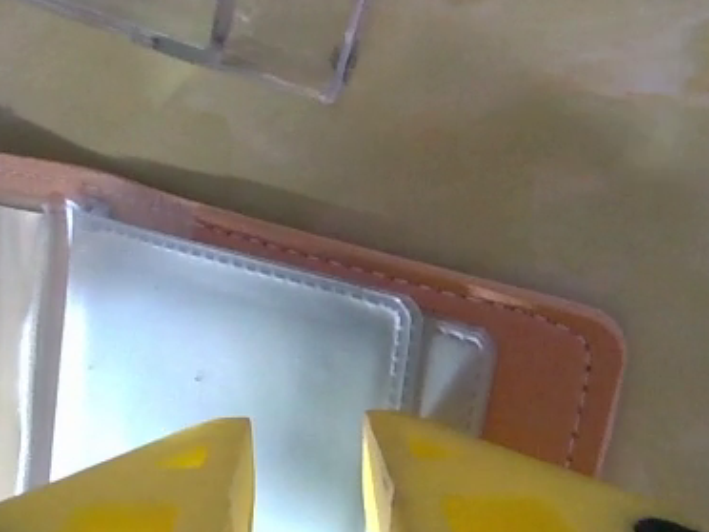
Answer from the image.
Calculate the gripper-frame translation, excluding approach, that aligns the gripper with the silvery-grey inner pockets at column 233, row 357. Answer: left: 10 millimeters / up: 3 millimeters
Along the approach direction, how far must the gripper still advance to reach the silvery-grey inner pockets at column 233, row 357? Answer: 14 millimeters
